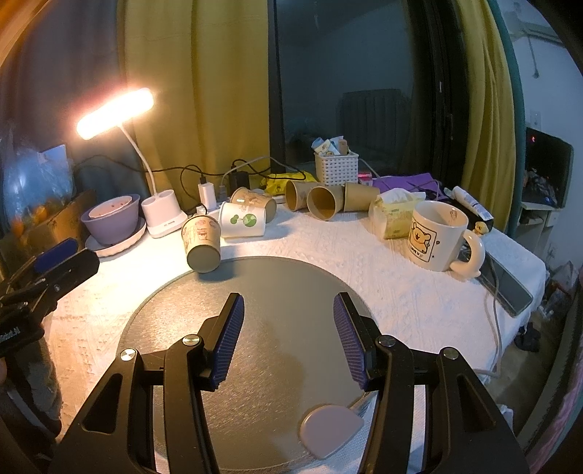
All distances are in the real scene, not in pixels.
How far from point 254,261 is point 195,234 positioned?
0.340ft

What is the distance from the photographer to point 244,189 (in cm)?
49.1

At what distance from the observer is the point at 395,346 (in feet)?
0.23

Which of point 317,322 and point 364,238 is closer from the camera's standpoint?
point 317,322

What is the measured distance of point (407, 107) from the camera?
0.86 m

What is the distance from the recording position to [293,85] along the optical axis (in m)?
0.58

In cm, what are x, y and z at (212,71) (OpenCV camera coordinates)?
(-17.3, -37.9, 38.2)

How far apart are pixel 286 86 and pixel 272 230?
0.46m

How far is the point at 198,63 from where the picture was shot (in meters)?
0.36

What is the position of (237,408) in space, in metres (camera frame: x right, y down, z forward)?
(-0.046, 0.153, 0.157)

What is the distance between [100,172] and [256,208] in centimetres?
46.3

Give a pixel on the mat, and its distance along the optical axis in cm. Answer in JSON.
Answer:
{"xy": [277, 291], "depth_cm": 29.4}

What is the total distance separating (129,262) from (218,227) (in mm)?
208

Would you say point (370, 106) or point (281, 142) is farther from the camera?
point (370, 106)

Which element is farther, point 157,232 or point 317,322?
point 157,232

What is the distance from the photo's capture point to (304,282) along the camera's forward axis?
30.7 cm

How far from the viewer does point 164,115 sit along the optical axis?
405mm

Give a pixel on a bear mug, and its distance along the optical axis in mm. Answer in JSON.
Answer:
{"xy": [439, 237], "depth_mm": 272}

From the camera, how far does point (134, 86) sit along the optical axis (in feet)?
1.04
